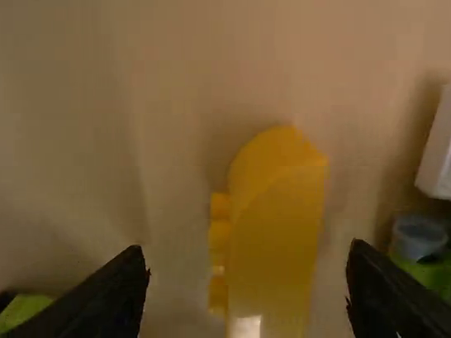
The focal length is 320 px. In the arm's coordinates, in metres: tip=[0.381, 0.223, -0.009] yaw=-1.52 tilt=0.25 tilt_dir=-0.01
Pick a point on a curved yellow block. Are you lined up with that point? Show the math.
Curved yellow block: pixel (266, 222)
Spot straight below the gripper: (246, 259)
Error right in the image ≈ 0.004 m
Error up in the image ≈ 0.022 m
Image right, in the arm's axes = (cos(yaw), sin(yaw)) = (cos(-1.52), sin(-1.52)) = (0.051, -0.999)
Image up, in the arm's axes = (-sin(yaw), cos(yaw)) = (0.999, 0.051)
Move = error right * image right + error up * image up = 0.004 * (0.051, -0.999) + 0.022 * (0.999, 0.051) = (0.022, -0.003) m
Target = tip + move = (0.381, 0.223) + (0.022, -0.003) = (0.403, 0.220) m
Length of the move = sqrt(0.022^2 + (-0.003)^2) = 0.022 m
Lined up (within 0.02 m)? 0.022 >= 0.02, so no
